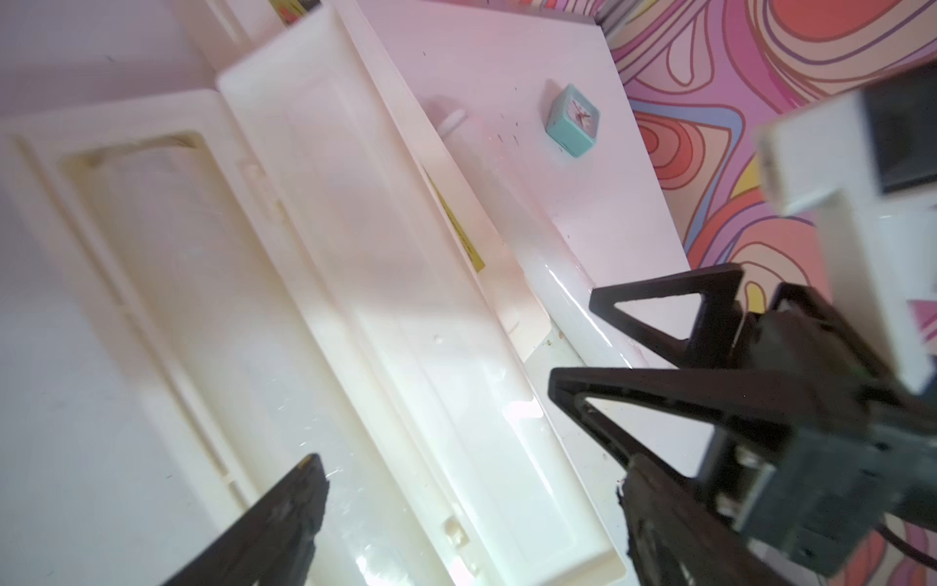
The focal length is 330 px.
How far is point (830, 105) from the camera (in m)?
0.11
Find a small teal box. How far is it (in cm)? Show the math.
Location: (574, 115)
Edge pixels: (553, 102), (595, 142)
Span in the image = sqrt((595 - 553)^2 + (142 - 102)^2) = 58 px
True span ≈ 7.2 cm
Distance from the camera = focal length * true span / span in the image = 330 * 7.2 / 58 = 41.0 cm
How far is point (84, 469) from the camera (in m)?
0.18
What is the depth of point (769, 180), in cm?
12.2
